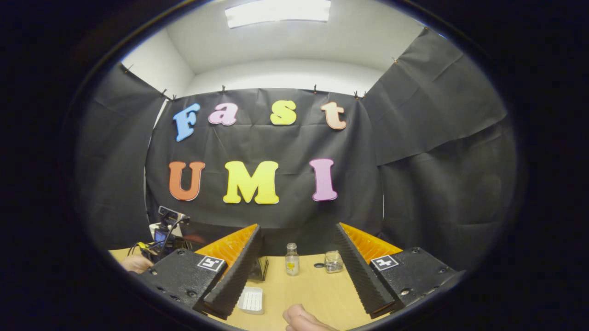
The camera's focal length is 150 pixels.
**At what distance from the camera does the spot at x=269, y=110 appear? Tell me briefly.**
Depth: 103.1 cm.

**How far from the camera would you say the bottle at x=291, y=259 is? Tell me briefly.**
The bottle at x=291, y=259 sits about 49.5 cm away.

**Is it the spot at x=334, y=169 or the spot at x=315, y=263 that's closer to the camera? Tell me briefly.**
The spot at x=315, y=263 is closer to the camera.

